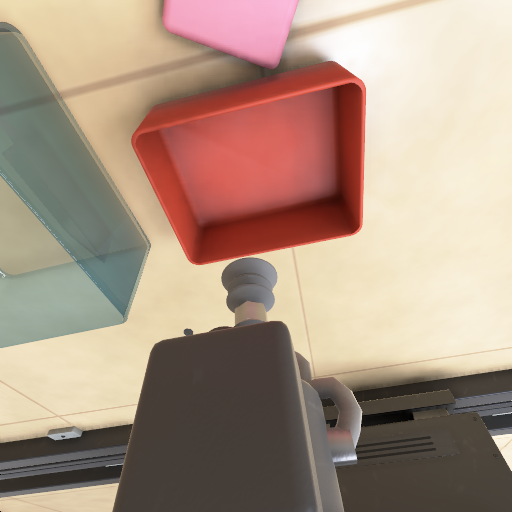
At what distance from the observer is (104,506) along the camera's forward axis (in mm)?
1099

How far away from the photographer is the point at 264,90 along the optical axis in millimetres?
196

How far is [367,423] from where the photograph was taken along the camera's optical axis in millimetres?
553

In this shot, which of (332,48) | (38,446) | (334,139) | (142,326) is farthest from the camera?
(38,446)

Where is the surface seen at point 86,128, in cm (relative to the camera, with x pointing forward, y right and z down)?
(24.4, -13.6, -10.3)

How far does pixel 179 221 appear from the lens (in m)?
0.25

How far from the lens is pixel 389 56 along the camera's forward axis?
22.3 centimetres

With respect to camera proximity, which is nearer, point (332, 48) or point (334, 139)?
point (332, 48)

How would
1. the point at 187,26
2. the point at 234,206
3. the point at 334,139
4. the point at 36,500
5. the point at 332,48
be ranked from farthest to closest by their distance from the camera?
1. the point at 36,500
2. the point at 234,206
3. the point at 334,139
4. the point at 332,48
5. the point at 187,26

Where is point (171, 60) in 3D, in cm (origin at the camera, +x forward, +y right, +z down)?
(21.7, -6.0, -14.0)

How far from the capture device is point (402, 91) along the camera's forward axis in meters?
0.24

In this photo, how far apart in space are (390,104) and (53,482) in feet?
3.49

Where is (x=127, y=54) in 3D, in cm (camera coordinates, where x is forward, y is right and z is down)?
(21.3, -9.0, -14.2)

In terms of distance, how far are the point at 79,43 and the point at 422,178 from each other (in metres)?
0.30

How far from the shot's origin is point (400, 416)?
539mm

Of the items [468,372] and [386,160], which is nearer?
[386,160]

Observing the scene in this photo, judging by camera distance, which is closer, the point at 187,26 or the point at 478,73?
the point at 187,26

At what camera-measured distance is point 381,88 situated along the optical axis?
0.24 metres

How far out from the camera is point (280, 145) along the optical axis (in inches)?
10.19

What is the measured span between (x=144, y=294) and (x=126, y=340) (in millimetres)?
108

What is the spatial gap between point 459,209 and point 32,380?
655mm

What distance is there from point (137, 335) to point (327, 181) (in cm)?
33.2

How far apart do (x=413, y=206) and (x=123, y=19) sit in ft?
0.96
